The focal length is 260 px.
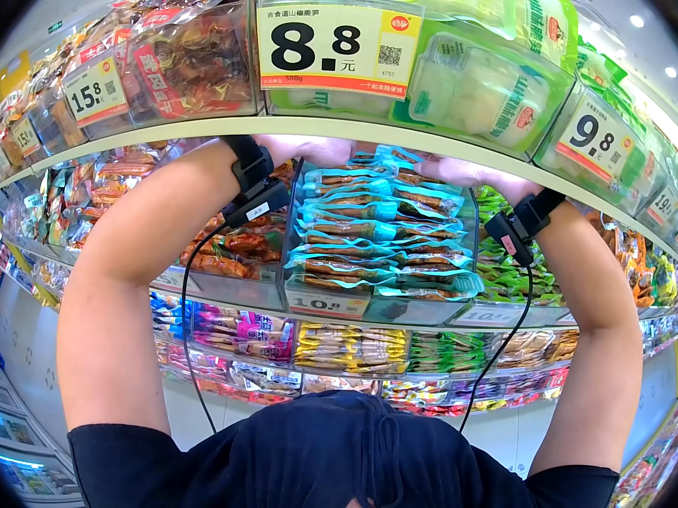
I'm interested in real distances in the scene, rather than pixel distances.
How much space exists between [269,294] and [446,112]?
278mm

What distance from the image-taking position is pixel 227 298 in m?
0.324

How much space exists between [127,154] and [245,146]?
357 millimetres

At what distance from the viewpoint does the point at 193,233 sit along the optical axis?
0.628 feet

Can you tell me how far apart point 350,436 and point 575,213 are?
303 millimetres

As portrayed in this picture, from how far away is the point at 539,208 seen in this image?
0.189m

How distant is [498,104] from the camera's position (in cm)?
12.6

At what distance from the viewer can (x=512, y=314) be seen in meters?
0.285

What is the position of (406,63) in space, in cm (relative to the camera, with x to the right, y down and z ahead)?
(3.8, -10.9, 11.6)

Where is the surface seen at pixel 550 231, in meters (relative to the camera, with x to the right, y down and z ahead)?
(0.201, -0.023, 0.187)

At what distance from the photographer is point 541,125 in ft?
0.422

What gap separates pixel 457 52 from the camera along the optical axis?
10.5cm

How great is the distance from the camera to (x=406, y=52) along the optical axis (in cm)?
10.9

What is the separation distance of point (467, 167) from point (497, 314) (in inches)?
7.51

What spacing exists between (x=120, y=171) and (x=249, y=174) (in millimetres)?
311

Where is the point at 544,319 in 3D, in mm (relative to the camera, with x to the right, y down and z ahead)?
(332, 104, 314)

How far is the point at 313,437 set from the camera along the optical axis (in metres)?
0.197
